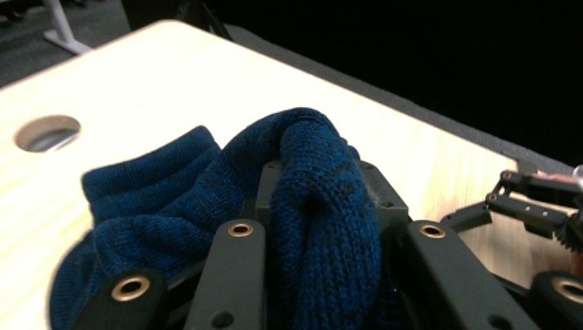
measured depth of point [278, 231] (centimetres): 8
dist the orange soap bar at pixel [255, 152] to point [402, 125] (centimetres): Can't see any orange soap bar.
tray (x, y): Tray not visible.
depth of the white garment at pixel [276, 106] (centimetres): Not visible.
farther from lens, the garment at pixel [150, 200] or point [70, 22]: point [70, 22]
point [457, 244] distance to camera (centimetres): 7
